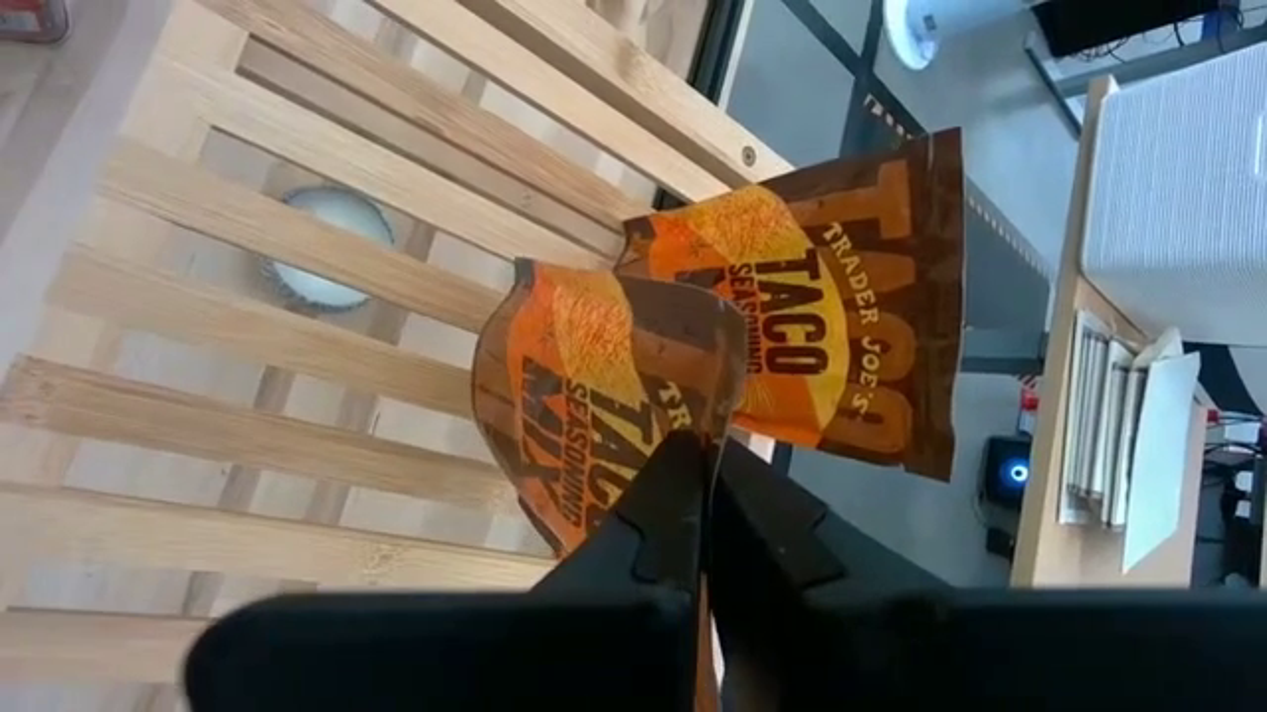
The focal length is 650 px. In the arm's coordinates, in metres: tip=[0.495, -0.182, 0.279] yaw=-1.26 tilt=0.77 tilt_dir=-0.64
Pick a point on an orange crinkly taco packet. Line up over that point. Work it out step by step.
Orange crinkly taco packet: pixel (594, 396)
Going straight down, the gripper lands at: (582, 450)
Offset right in the image ~ 0.001 m
Offset up in the image ~ 0.011 m
Image right, in the arm's axes = (cos(yaw), sin(yaw)) = (cos(-1.26), sin(-1.26)) = (0.306, -0.952)
Image up, in the arm's axes = (-sin(yaw), cos(yaw)) = (0.952, 0.306)
Move = offset right * image right + offset up * image up = 0.001 * (0.306, -0.952) + 0.011 * (0.952, 0.306) = (0.011, 0.002) m
Goal = tip + move = (0.495, -0.182) + (0.011, 0.002) = (0.506, -0.180) m
Distance to move = sqrt(0.011**2 + 0.002**2) = 0.011 m
Lined up before the move (within 0.02 m)? 0.011 < 0.02, so yes
